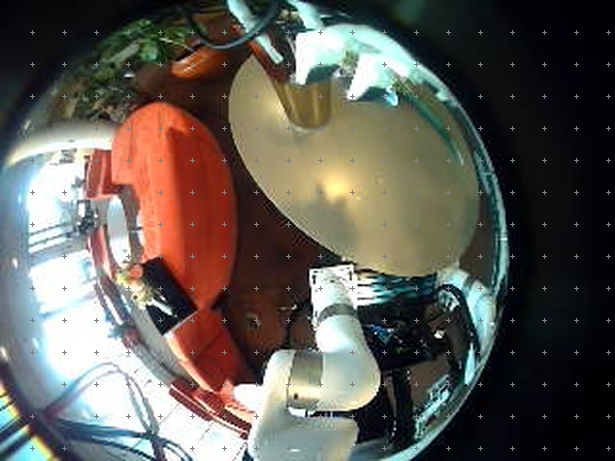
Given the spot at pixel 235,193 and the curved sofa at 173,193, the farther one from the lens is the spot at pixel 235,193.
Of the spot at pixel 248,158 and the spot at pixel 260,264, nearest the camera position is the spot at pixel 248,158.
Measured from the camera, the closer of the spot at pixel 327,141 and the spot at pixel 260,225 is the spot at pixel 327,141.
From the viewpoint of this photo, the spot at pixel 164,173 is 58.8 centimetres away.
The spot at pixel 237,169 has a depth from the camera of 104.9 centimetres.
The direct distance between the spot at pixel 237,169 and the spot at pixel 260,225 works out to 49.6 centimetres.
